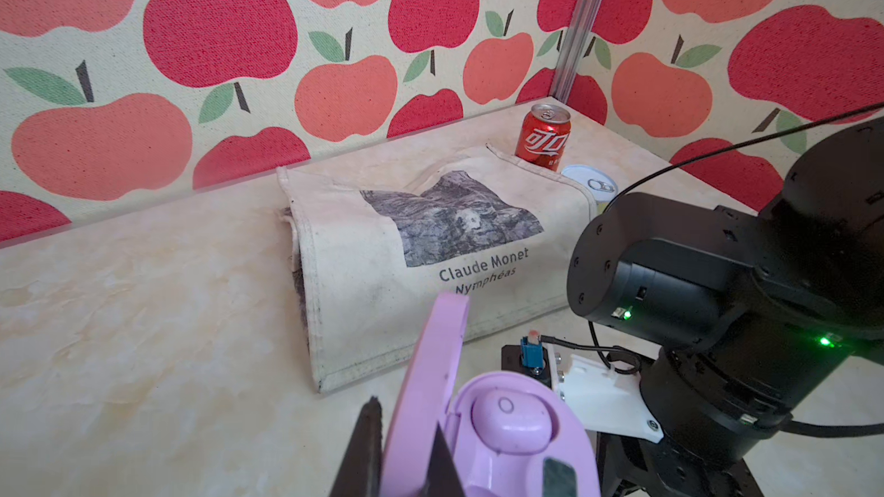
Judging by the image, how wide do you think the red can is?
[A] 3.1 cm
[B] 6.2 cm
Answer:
B
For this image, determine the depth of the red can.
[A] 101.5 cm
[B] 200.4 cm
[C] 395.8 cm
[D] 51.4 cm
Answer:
D
